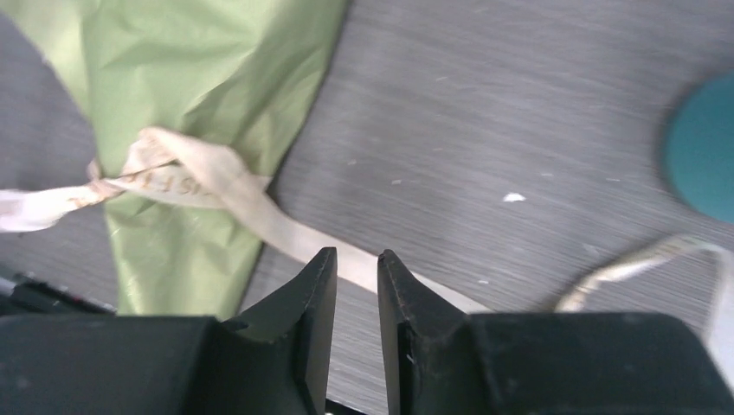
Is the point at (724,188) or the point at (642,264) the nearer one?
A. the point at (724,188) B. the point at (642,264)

A

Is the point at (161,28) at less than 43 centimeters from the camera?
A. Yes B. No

A

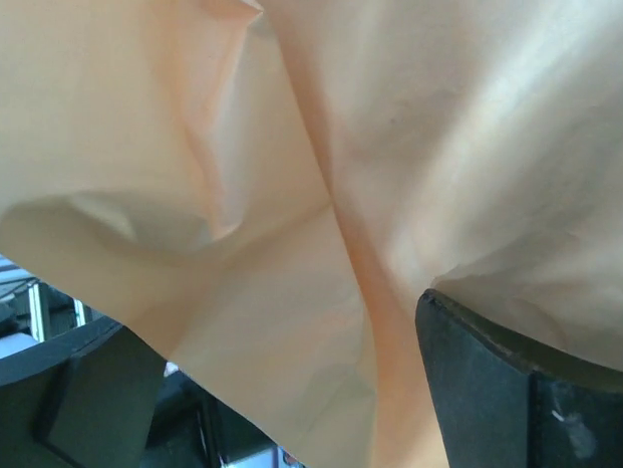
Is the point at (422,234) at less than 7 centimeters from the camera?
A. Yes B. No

B

